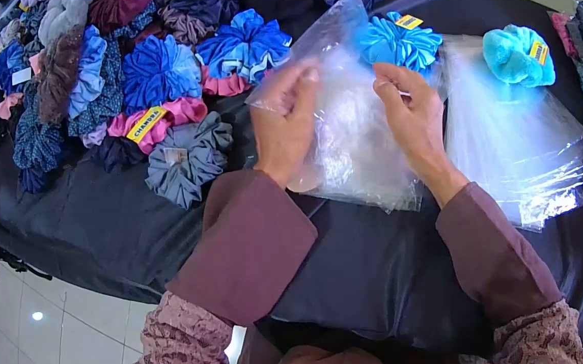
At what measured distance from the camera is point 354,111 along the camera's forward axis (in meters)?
0.396

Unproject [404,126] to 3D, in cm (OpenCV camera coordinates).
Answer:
(11.8, -5.9, 31.1)

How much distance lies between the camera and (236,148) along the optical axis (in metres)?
0.419

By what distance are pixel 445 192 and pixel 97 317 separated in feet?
4.505

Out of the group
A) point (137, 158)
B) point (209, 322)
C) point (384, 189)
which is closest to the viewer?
point (209, 322)

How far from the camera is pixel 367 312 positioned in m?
0.323

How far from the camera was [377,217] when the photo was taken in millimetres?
366

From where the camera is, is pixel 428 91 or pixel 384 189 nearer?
pixel 428 91

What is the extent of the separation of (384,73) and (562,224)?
339mm

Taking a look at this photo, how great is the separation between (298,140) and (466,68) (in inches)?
12.06

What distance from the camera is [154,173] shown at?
15.71 inches

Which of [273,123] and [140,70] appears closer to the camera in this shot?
[273,123]

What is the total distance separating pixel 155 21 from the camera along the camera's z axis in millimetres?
405

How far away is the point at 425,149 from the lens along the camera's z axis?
30.5 cm

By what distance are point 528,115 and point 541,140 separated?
47 mm

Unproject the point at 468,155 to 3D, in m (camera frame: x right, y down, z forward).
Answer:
(0.229, -0.036, 0.359)

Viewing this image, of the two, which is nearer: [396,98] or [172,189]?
[396,98]

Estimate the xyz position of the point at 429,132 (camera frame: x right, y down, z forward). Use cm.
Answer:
(14.3, -5.3, 30.3)

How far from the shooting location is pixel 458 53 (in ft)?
1.389

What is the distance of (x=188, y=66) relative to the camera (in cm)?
41.6

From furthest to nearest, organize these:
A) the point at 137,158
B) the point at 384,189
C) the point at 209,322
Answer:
the point at 137,158
the point at 384,189
the point at 209,322

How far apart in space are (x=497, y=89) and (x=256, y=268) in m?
0.433

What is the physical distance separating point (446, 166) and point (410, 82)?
0.105m
